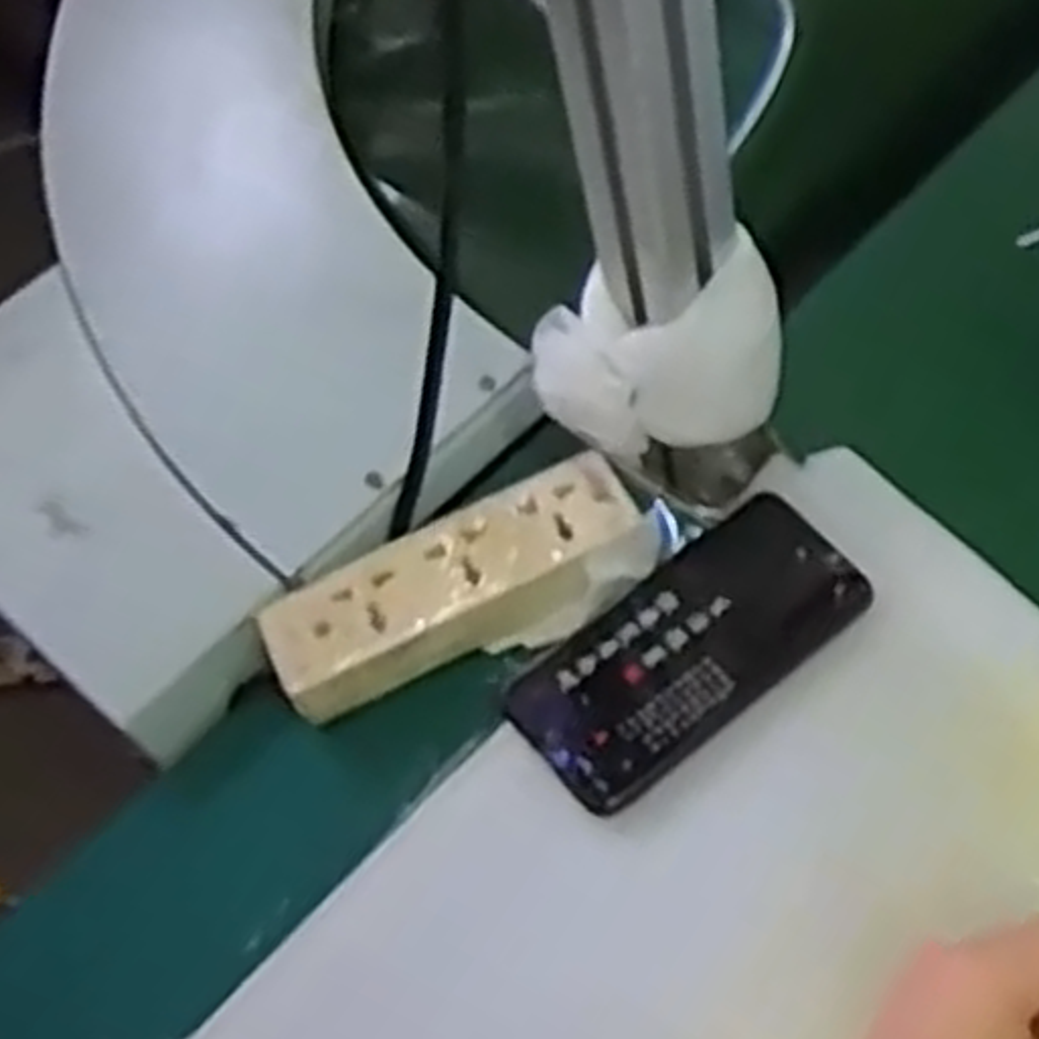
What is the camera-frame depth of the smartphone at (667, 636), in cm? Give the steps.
Edge pixels: (548, 765), (825, 538)
True size across the view ≈ 15.4 cm
Apparent size = sqrt((825 - 548)^2 + (765 - 538)^2) = 358 px
Focal length ≈ 1470 px
Depth = focal length * true size / apparent size = 1470 * 15.4 / 358 = 63.2 cm
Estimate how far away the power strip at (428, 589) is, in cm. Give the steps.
Edge pixels: (272, 669), (634, 501)
True size across the view ≈ 17.7 cm
Apparent size = sqrt((634 - 272)^2 + (669 - 501)^2) = 399 px
Depth = focal length * true size / apparent size = 1470 * 17.7 / 399 = 65.2 cm
